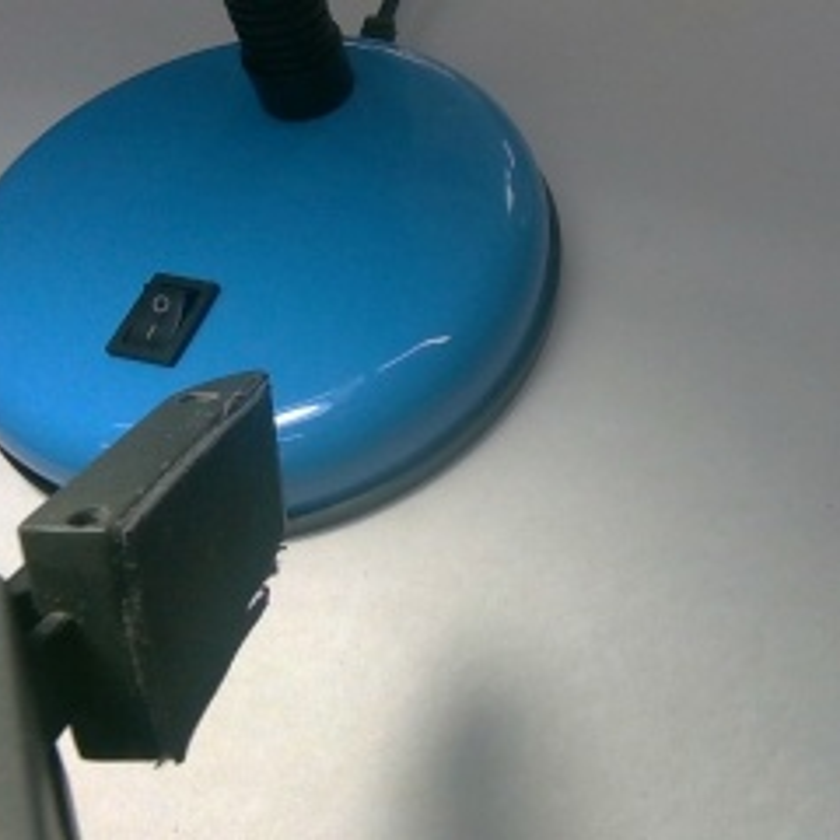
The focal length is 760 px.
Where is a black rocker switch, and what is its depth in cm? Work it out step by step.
Position in the image: (162, 320)
Edges: (139, 358), (187, 281)
Size in the image = √((187 - 139)² + (358 - 281)²) = 91 px
Physical size ≈ 1.9 cm
Depth = focal length × physical size / size in the image = 760 × 1.9 / 91 = 15.9 cm
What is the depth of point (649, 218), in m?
0.20
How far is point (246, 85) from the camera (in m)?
0.19
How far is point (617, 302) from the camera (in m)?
0.18
